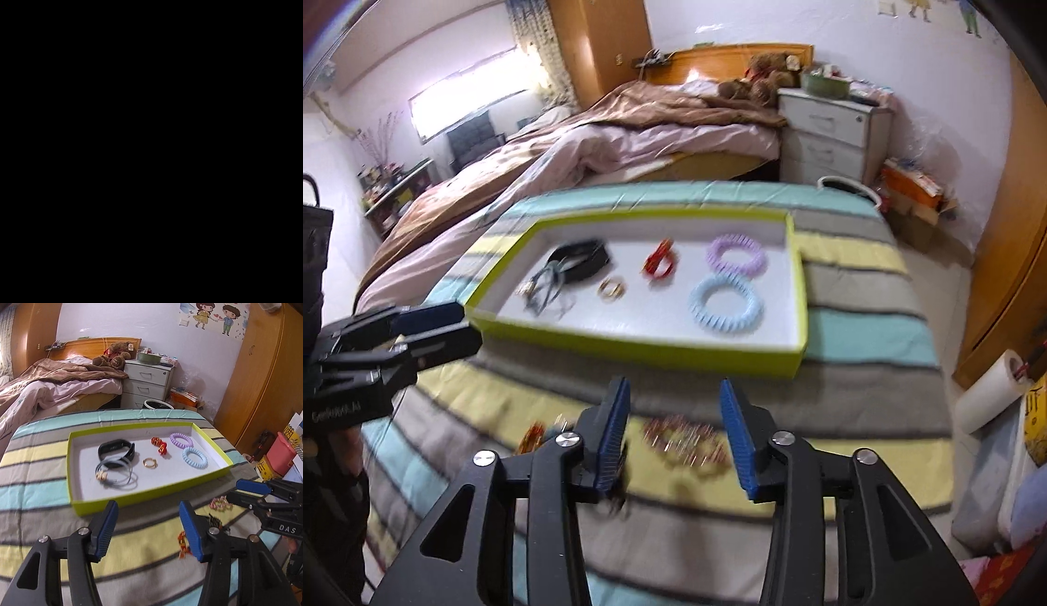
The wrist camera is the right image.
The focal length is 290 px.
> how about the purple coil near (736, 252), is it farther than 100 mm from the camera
yes
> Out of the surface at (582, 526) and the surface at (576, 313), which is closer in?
the surface at (582, 526)
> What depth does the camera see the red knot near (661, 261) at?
approx. 238 mm
